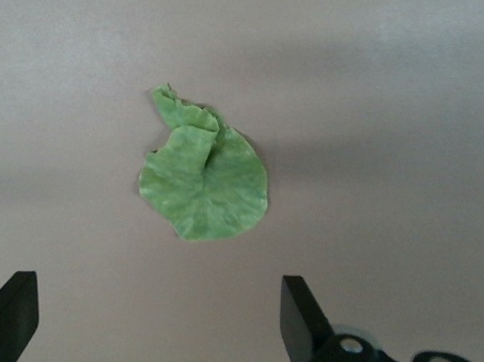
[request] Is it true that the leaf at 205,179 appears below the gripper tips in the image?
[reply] no
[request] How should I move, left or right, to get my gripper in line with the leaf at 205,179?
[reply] right
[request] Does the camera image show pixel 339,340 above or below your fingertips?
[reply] below
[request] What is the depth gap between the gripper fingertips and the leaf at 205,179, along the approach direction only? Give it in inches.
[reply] 8.1
